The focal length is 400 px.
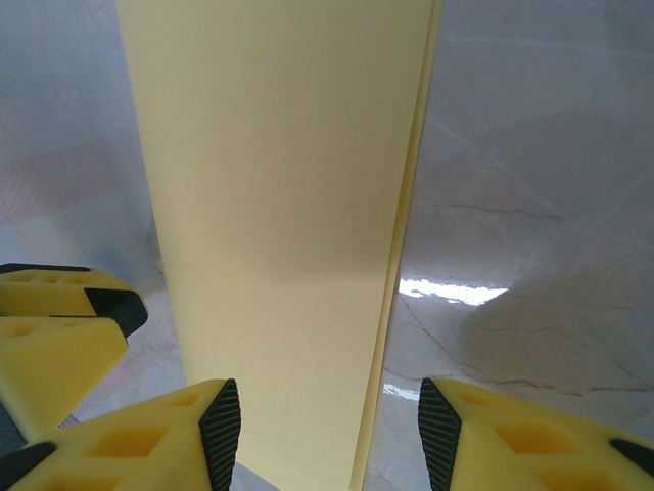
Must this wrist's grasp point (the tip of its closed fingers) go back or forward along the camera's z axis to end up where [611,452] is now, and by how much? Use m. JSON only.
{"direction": "back", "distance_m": 0.035}

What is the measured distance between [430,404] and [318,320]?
4.8 cm

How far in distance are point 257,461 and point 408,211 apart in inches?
6.71

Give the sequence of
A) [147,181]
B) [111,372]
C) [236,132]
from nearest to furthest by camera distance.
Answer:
[236,132], [147,181], [111,372]

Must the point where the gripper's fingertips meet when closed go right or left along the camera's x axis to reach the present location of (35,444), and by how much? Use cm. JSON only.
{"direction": "left", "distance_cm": 4.7}

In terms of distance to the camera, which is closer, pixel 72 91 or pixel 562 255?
pixel 562 255

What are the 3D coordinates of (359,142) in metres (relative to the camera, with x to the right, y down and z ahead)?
(0.008, -0.023, 0.088)

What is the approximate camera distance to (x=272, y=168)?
0.11 metres

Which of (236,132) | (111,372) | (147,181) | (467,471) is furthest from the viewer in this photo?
(111,372)

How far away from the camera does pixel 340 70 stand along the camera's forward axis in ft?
0.27

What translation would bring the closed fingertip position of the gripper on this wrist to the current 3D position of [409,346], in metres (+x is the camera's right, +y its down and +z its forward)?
(0.021, -0.009, 0.012)

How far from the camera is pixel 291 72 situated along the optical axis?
0.299 ft

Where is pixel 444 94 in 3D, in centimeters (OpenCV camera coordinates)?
(2.2, -2.8, 7.3)

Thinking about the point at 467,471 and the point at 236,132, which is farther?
the point at 236,132

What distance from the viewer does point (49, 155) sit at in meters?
0.20

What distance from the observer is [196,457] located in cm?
6.6

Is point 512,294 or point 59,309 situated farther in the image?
point 59,309

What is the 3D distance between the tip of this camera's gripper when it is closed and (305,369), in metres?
0.05

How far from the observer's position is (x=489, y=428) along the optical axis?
0.07 meters

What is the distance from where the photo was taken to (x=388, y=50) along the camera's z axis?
76 millimetres

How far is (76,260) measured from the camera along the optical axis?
246 mm

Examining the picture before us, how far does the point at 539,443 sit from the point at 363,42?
0.08 metres

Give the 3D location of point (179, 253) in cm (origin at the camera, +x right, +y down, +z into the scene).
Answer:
(-5.7, 0.2, 16.1)

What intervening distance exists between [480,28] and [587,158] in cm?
2.7

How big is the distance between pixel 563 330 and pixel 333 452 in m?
0.10

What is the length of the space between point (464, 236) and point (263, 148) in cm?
5.6

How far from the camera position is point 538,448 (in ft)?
0.22
